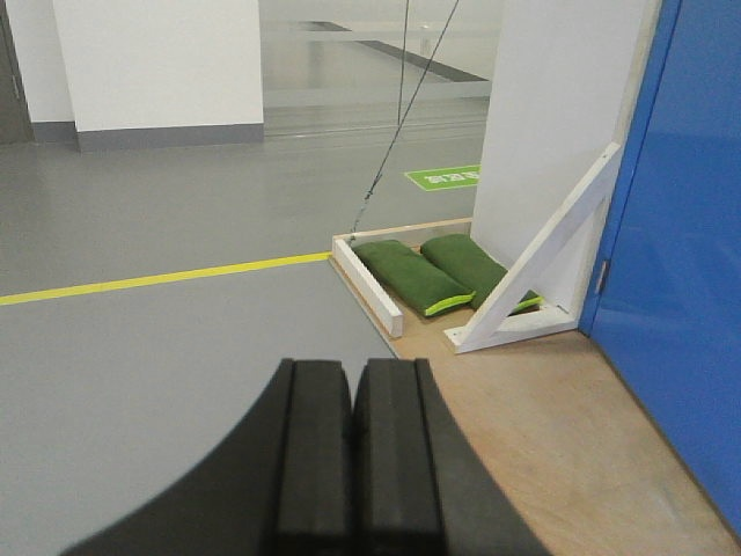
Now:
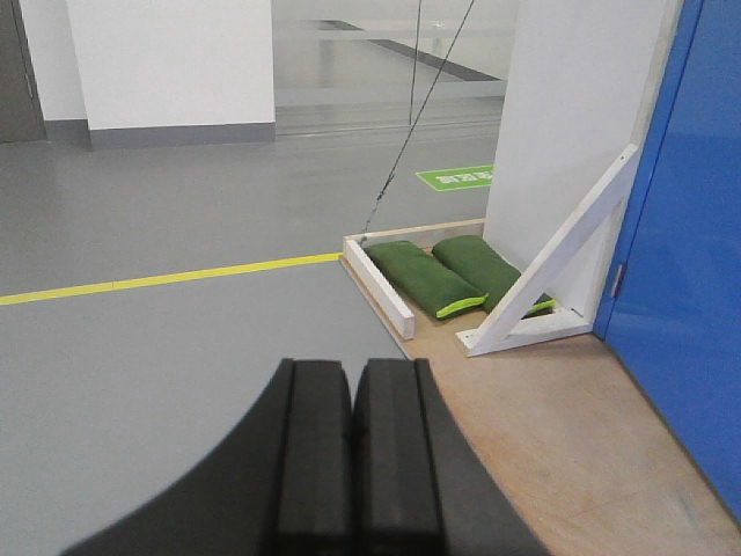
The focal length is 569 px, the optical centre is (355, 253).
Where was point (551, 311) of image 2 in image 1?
[537, 308]
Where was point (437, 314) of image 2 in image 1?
[425, 312]
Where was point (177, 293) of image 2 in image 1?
[166, 294]
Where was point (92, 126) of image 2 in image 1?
[79, 128]
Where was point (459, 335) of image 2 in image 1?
[446, 332]
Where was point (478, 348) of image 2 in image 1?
[466, 345]
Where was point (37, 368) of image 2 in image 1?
[26, 370]
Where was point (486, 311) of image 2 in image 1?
[474, 308]
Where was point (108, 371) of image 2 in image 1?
[97, 372]
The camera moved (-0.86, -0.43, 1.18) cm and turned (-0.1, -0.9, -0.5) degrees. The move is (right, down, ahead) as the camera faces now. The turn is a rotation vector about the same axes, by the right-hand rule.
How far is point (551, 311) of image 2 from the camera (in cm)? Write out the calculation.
Same point in image 1: (537, 308)
Lens distortion: small
Without the rotation = (537, 308) rotated by (0.1, 0.9, 0.5) degrees = (546, 309)
Parallax in x = 546 - 551 = -5 px, too small to triangulate
Estimated depth: about 173.6 cm
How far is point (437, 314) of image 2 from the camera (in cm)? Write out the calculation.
Same point in image 1: (425, 312)
Lens distortion: small
Without the rotation = (425, 312) rotated by (0.1, 0.9, 0.5) degrees = (434, 312)
Parallax in x = 434 - 437 = -3 px, too small to triangulate
Estimated depth: about 165.2 cm
